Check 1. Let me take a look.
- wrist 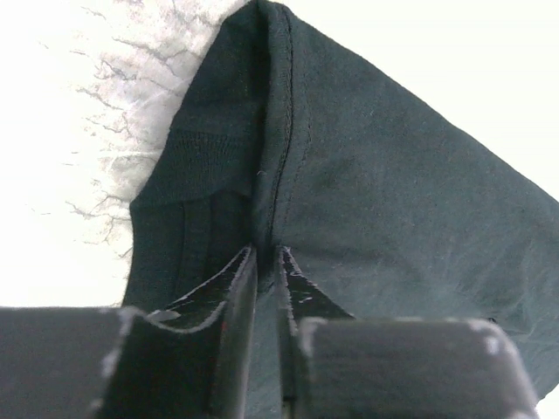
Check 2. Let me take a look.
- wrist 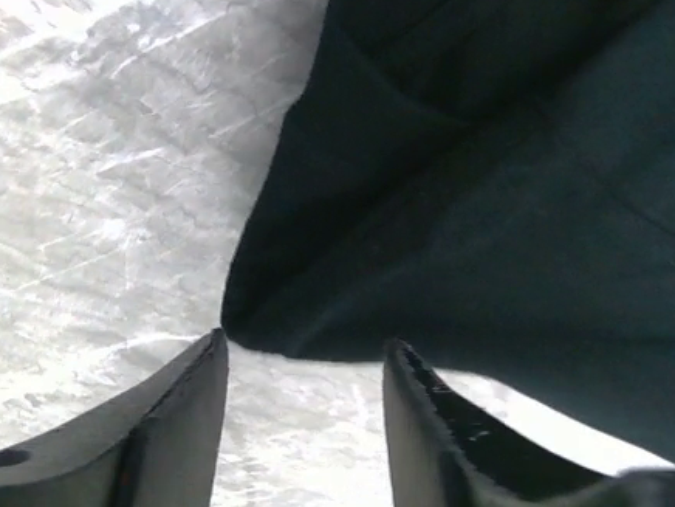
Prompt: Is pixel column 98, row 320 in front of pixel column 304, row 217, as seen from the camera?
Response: no

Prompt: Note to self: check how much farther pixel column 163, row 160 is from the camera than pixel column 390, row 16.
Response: 2.7 cm

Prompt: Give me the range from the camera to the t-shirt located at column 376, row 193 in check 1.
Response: 15.2 cm

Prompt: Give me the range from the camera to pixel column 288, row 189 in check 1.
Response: 12.9 cm

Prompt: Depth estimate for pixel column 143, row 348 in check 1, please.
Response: 4.1 cm

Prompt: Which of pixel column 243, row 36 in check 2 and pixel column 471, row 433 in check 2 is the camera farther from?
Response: pixel column 243, row 36 in check 2

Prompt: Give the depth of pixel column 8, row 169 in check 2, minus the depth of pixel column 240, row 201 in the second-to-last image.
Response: 3.4 cm

